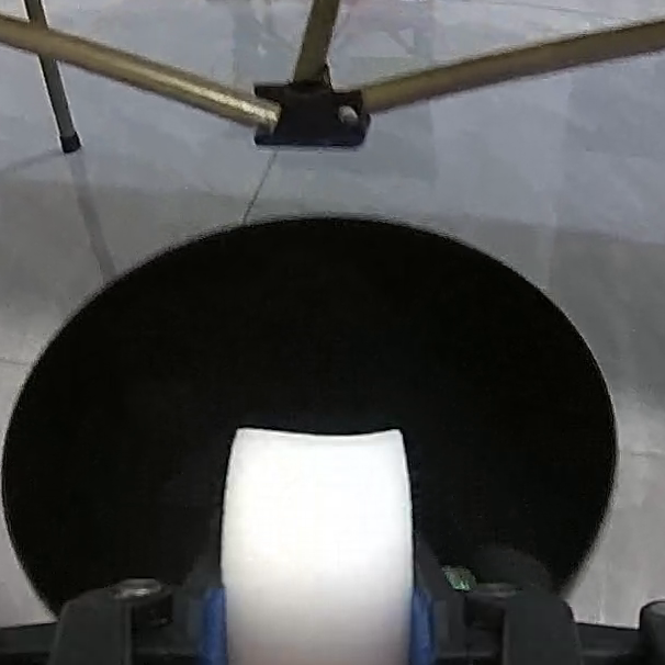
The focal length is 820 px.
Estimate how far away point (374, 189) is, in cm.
80.7
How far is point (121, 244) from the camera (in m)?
0.776
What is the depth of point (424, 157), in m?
0.841
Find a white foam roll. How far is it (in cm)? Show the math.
Position in the image: (316, 579)
Edges: (223, 585), (412, 585)
Span in pixels = 412 - 223 = 189 px
True span ≈ 2.6 cm
Depth = focal length × true span / span in pixels = 820 × 2.6 / 189 = 11.3 cm
